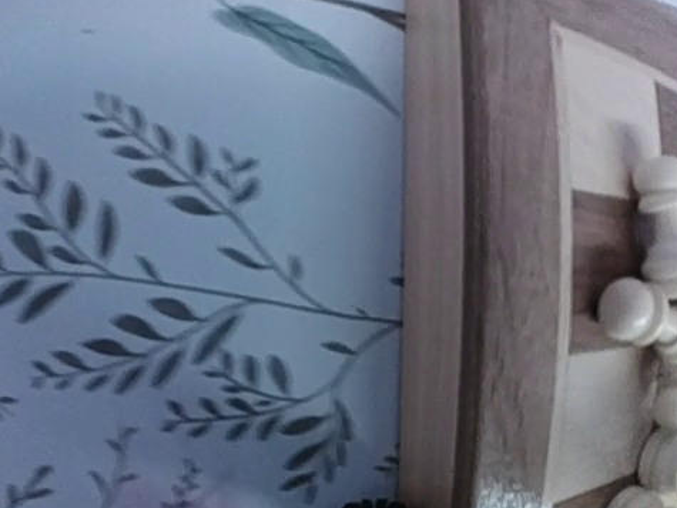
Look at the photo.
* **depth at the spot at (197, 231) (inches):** 3
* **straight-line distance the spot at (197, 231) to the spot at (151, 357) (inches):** 1
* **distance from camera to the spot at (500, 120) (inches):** 3
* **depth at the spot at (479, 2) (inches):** 3
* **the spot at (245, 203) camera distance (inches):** 3
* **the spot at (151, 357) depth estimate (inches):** 3
